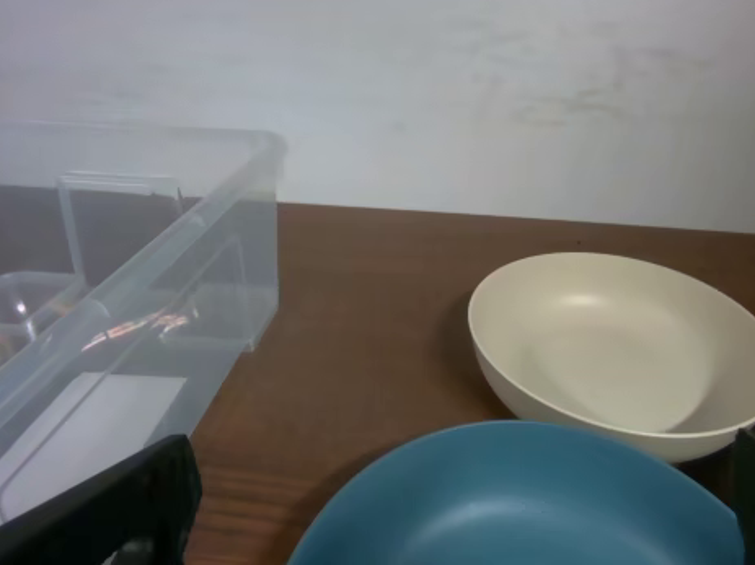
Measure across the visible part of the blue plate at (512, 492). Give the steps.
True size ≈ 16.8 cm
Edges: (338, 493), (710, 493)
Size in pixels = 710 - 338 = 372 px
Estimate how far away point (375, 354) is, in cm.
39.0
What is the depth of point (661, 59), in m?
0.535
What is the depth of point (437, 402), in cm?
34.8
